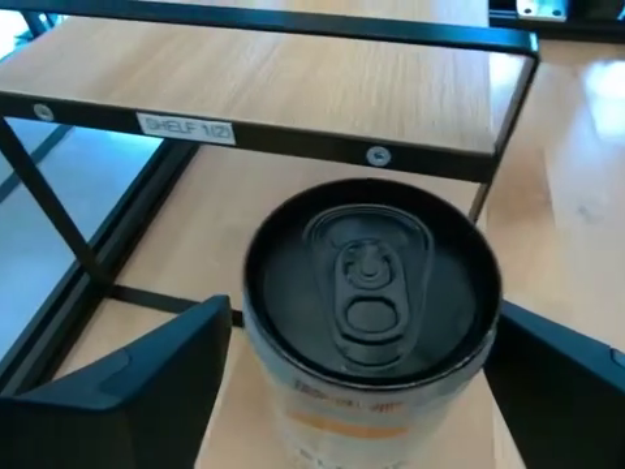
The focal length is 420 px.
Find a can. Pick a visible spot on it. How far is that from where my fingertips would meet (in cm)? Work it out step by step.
Where the fingertips would meet: pixel (347, 312), depth ≈ 11.0 cm
Can: pixel (373, 278), depth ≈ 8.5 cm
Ahead = object depth - fingertip depth = 8.5 - 11.0 = -2.5 cm
Right of the fingertips ≈ 0.3 cm
Down from the fingertips ≈ -1.1 cm
Distance = sqrt(ahead^2 + right^2 + down^2) = sqrt((-2.5)^2 + 0.3^2 + (-1.1)^2) = 2.7 cm
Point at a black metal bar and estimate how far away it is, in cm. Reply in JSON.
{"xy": [508, 41], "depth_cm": 10.2}
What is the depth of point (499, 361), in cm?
9.1
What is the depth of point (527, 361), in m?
0.082
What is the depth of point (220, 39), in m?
0.167
